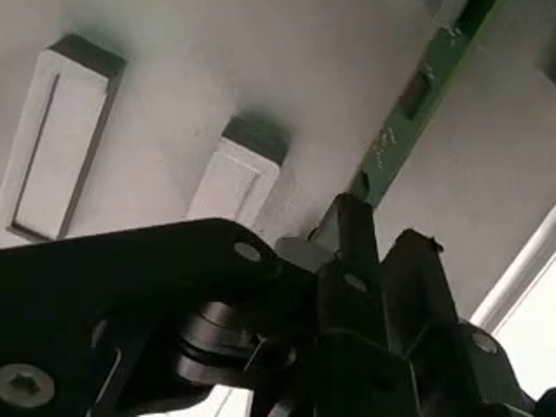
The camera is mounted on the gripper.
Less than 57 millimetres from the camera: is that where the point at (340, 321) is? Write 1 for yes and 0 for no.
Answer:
0
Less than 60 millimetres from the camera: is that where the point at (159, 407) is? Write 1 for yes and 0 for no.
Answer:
0
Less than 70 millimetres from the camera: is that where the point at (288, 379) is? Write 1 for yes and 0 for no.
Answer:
0
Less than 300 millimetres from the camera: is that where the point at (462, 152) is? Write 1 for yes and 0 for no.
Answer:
1
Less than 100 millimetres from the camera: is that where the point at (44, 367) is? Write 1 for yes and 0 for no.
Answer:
1
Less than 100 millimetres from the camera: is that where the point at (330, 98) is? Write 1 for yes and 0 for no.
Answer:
0
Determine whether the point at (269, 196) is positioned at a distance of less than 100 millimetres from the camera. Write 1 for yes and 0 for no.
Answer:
0
